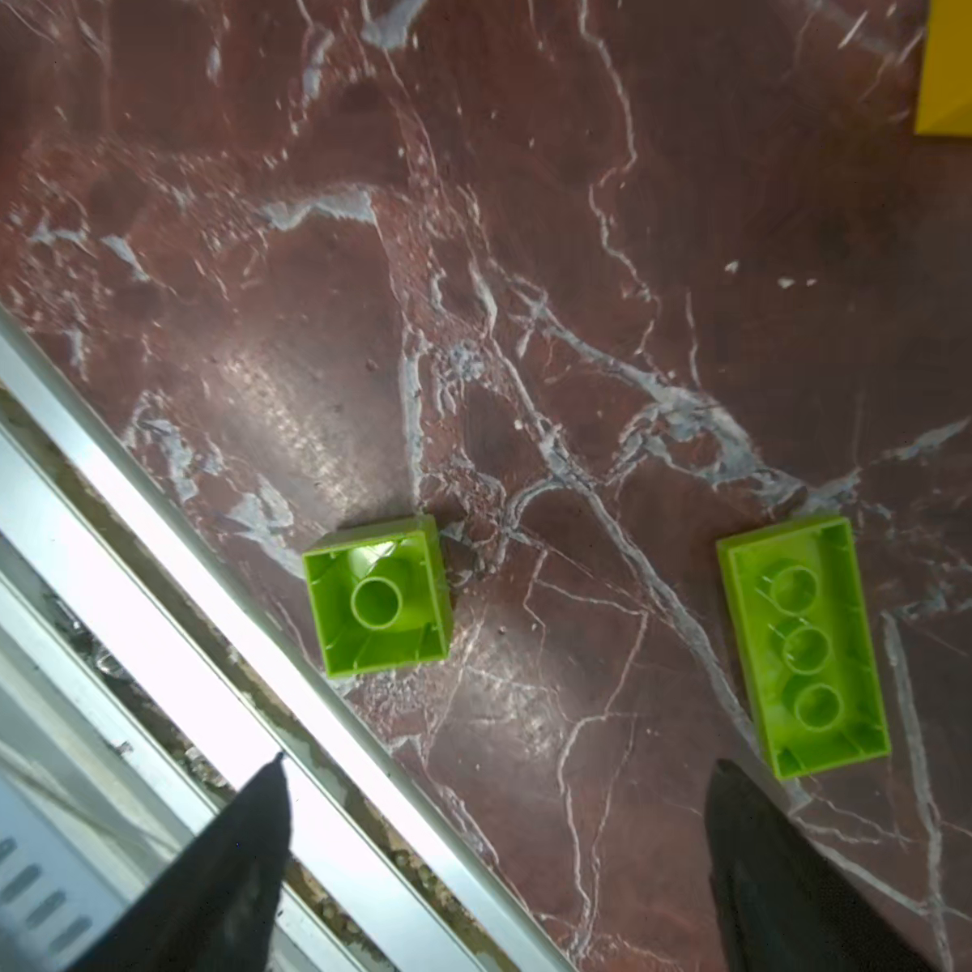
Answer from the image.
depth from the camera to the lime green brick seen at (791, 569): 5.7 inches
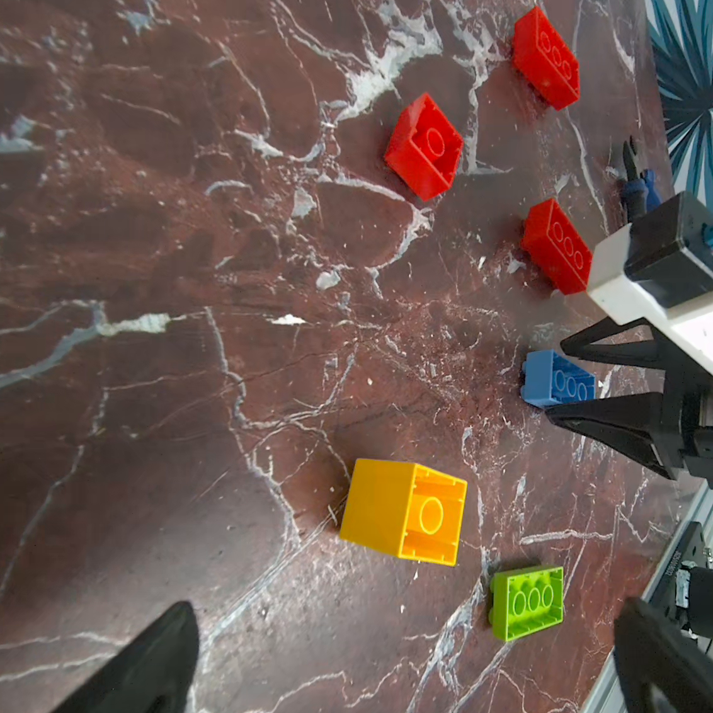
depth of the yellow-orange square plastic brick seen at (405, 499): 6.2 inches
